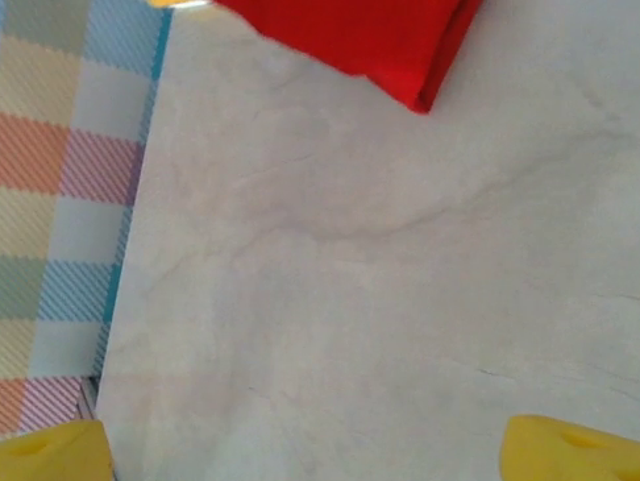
The photo places the surface at (331, 88) at a depth of 330 millimeters.
Along the camera's viewing axis, the surface at (415, 310) is 255 millimeters out.
Depth comparison of the surface at (618, 0) and the surface at (63, 444): the farther is the surface at (618, 0).
Of the surface at (58, 229) and the surface at (634, 185), the one sitting further away is the surface at (58, 229).
The surface at (71, 283) sits 689 millimeters from the camera.
Measured point to point, the surface at (618, 0) and the surface at (58, 229) are 652 millimeters apart.
